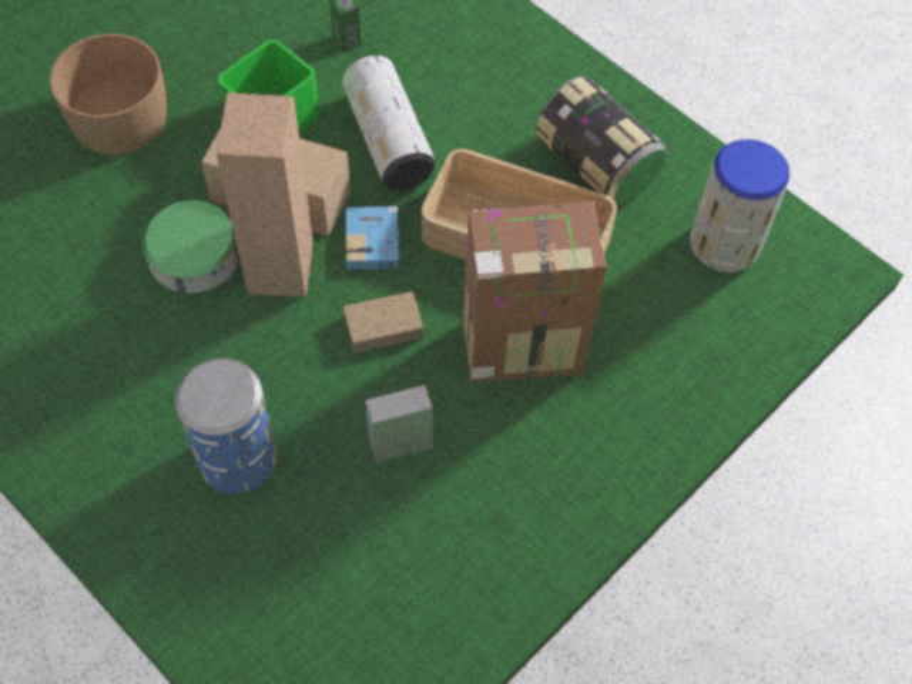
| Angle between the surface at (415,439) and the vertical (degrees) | 0 |
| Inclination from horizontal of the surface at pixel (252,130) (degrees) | 0 |
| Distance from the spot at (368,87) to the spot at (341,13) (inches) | 3.8 |
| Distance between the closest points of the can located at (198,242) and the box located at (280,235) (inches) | 0.5 |
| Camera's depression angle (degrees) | 60 |
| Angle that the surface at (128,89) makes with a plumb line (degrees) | 90 |
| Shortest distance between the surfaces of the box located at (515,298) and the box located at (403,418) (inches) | 2.3 |
